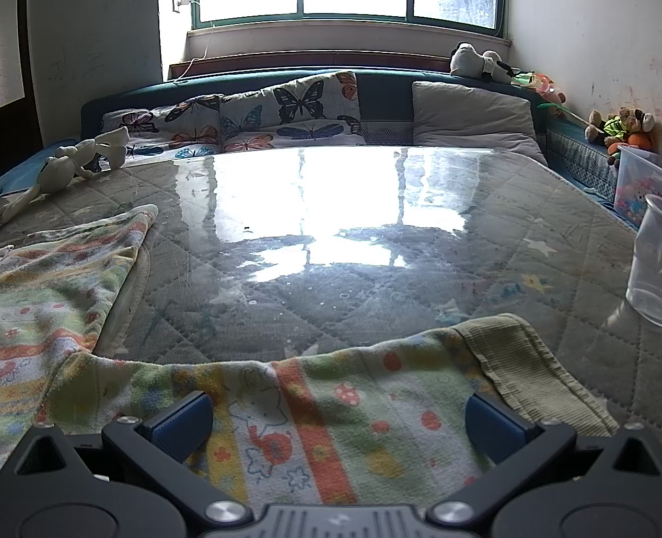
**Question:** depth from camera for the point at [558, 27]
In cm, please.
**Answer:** 159.1 centimetres

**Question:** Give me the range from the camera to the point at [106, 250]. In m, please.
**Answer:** 0.270 metres

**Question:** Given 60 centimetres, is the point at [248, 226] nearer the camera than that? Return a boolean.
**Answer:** True

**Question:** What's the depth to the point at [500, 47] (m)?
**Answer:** 2.153 metres

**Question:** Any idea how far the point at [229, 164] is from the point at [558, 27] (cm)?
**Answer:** 220.0 centimetres

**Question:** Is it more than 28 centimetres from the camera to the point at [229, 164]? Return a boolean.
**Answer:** True

